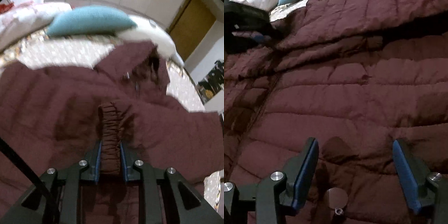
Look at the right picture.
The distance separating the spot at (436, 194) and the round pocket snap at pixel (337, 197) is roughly 0.06 metres.
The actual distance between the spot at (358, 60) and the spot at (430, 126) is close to 0.10 metres.
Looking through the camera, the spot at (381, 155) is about 0.11 metres away.
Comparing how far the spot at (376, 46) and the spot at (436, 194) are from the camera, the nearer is the spot at (436, 194).
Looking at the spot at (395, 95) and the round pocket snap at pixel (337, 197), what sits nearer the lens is the round pocket snap at pixel (337, 197).
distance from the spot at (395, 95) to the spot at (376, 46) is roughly 0.07 metres
